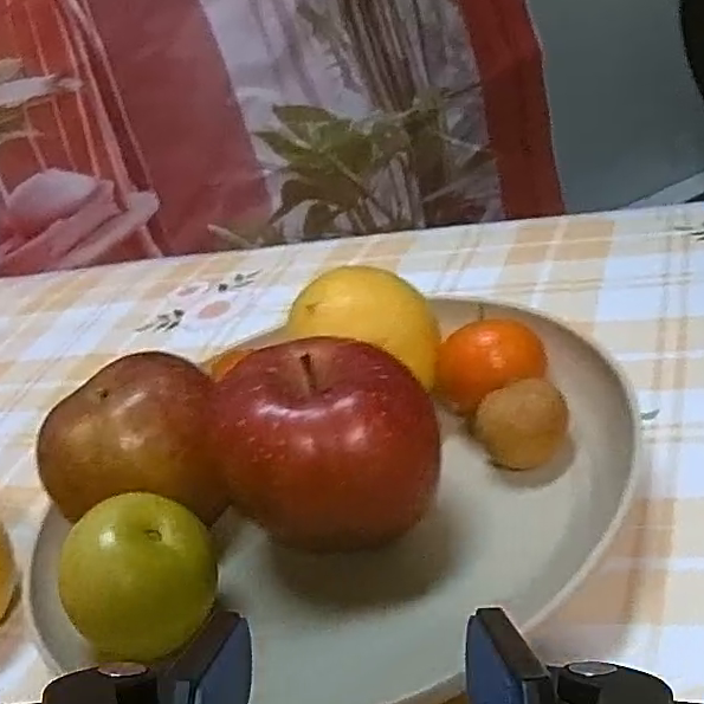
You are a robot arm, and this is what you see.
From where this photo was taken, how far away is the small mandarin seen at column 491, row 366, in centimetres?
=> 28.1 cm
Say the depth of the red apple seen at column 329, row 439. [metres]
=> 0.234 m
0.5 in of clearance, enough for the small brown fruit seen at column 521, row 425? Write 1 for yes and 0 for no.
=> 0
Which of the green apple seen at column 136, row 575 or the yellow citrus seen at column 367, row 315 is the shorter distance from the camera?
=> the green apple
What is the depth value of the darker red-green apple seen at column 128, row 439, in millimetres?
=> 263 mm
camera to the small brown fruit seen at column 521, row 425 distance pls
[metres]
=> 0.266 m
